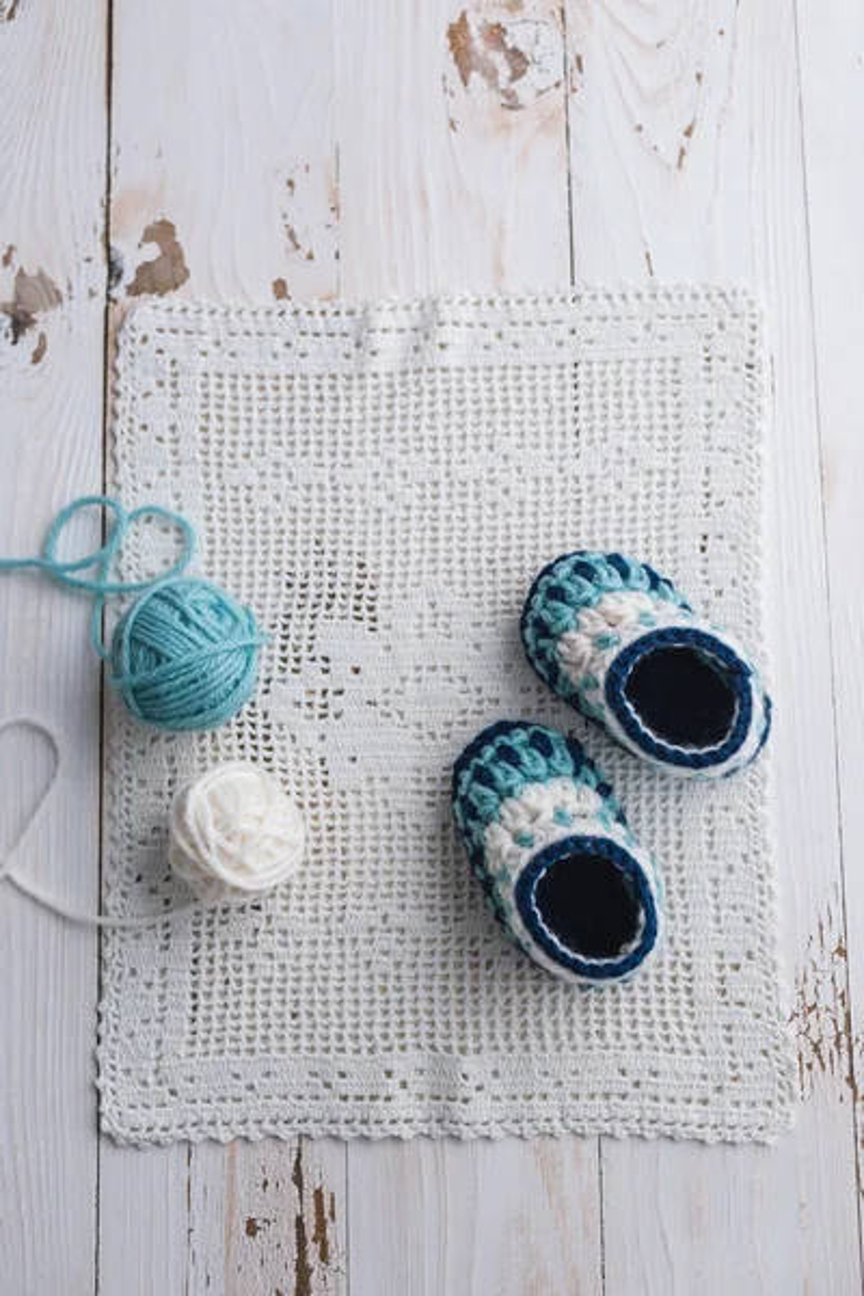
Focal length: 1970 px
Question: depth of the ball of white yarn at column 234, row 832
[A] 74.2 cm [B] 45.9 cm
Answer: A

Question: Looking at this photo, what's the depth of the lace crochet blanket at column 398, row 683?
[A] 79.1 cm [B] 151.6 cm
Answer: A

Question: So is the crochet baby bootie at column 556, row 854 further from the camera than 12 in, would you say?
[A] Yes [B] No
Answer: A

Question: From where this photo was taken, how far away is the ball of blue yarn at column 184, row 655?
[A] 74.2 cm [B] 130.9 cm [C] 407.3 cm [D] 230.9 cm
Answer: A

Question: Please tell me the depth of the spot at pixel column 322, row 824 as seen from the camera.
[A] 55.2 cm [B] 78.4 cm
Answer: B

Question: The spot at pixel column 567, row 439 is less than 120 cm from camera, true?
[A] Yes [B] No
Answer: A

